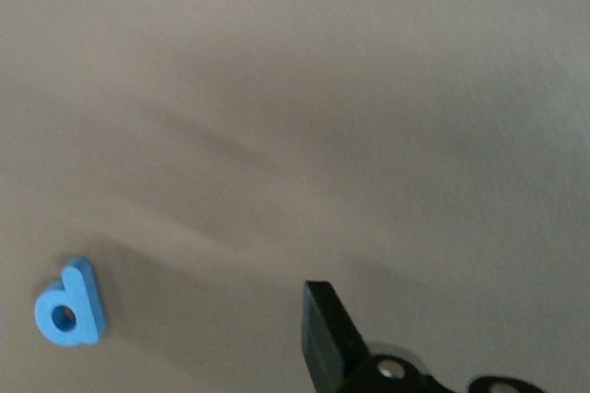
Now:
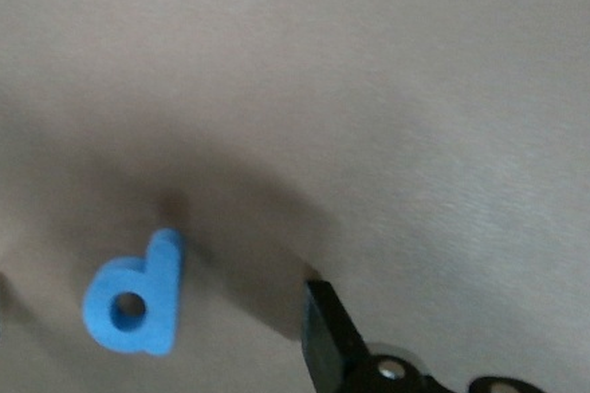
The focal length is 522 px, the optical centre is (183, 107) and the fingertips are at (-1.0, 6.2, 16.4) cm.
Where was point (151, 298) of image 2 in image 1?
[76, 309]
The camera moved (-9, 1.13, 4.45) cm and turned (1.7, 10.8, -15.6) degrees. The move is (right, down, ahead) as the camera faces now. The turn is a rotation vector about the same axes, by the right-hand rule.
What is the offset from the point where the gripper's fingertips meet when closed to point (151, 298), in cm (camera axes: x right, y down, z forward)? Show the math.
In image 1: (76, 309)
Lens distortion: small
Corrected for the turn = (76, 309) rotated by (-1.7, -10.8, 15.6) degrees = (-91, 288)
Shift in x = -91 - 151 = -242 px
Pixels from centre = -91 - 183 = -274 px
Depth = (focal length * move right - pixels from centre * move ahead) / shift = (522 * (-9) - (-274) * 4.45) / (-242) = (-4698 - (-1219.3)) / (-242) = -3478.7 / (-242) = 14.4 cm
Right of the camera = (x - centre x) * depth / focal length = (151 - 183) * 14.4 / 522 = -0.9 cm
Down from the camera = (y - centre y) * depth / focal length = (298 - 107) * 14.4 / 522 = 5.3 cm
Offset = (right, down, depth) - fingertips = (-0.9, 5.3, 14.4) - (-1.0, 6.2, 16.4) = (0.1, -0.9, -2.0) cm
Between the fingers? maybe
